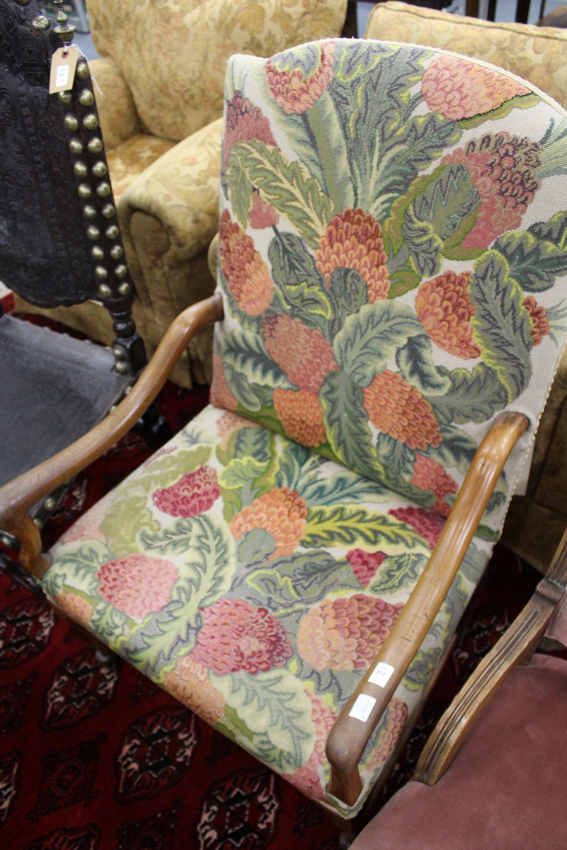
The front-to-back separation from the wooden armrest near x=422, y=606 back to the seat cushion near x=258, y=589 is 0.20m.
From the lens, the point at x=505, y=556 is about 1.63m away.
Measured from the camera, the point at x=298, y=353 is 1.22m away.
